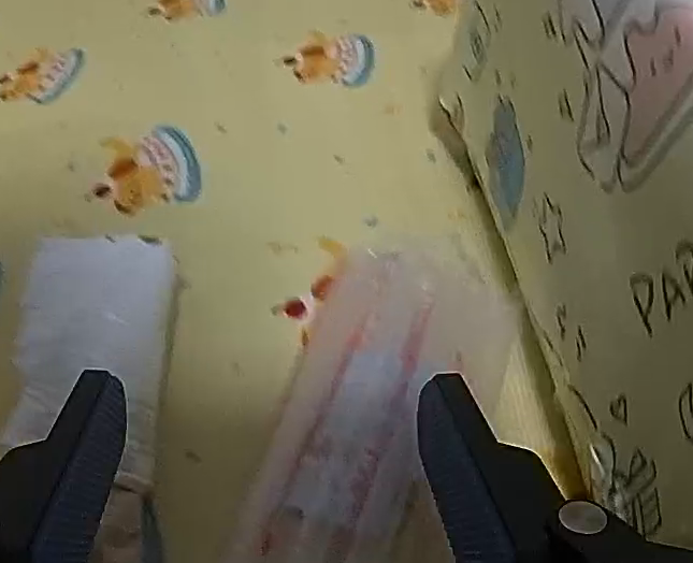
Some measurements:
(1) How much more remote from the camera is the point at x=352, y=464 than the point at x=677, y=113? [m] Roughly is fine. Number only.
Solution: 0.04
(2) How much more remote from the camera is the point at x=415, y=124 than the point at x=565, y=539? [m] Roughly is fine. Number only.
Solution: 0.14
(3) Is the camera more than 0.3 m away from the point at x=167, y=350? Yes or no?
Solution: no
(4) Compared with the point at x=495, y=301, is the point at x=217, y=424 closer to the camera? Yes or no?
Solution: yes
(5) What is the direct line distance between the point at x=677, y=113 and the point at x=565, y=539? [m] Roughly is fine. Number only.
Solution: 0.06
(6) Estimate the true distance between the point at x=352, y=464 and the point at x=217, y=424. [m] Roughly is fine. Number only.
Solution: 0.04
